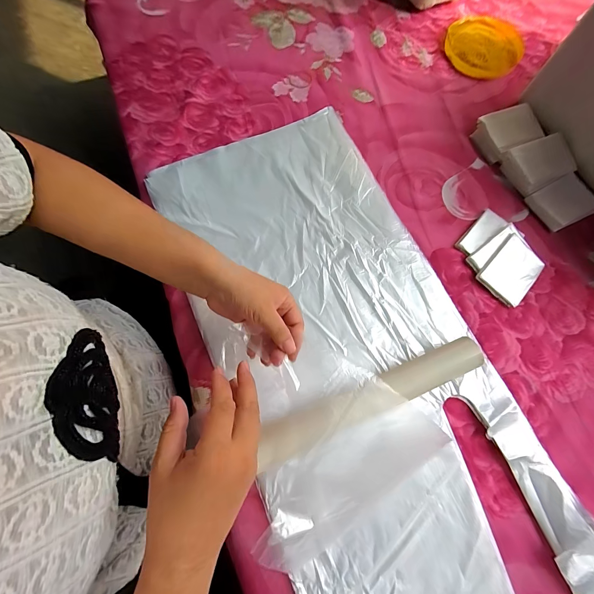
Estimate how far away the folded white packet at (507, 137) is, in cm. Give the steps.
Endpoints: (476, 146), (534, 114)
Real size ≈ 10.5 cm
Size in pixels = √((534 − 476)² + (146 − 114)²) = 66 px
Focal length ≈ 300 px
Depth = focal length × real size ÷ size in pixels = 300 × 10.5 ÷ 66 = 47.7 cm
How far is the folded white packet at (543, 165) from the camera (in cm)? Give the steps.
Endpoints: (506, 178), (567, 146)
Real size ≈ 10.3 cm
Size in pixels = √((567 − 506)² + (178 − 146)²) = 69 px
Depth = focal length × real size ÷ size in pixels = 300 × 10.3 ÷ 69 = 44.8 cm
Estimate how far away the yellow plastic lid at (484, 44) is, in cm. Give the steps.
Endpoints: (443, 47), (524, 47)
Real size ≈ 14.5 cm
Size in pixels = 524 − 443 = 81 px
Depth = focal length × real size ÷ size in pixels = 300 × 14.5 ÷ 81 = 53.7 cm
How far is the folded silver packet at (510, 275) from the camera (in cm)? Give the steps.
Endpoints: (532, 249), (492, 294)
Real size ≈ 8.1 cm
Size in pixels = √((532 − 492)² + (294 − 249)²) = 60 px
Depth = focal length × real size ÷ size in pixels = 300 × 8.1 ÷ 60 = 40.5 cm
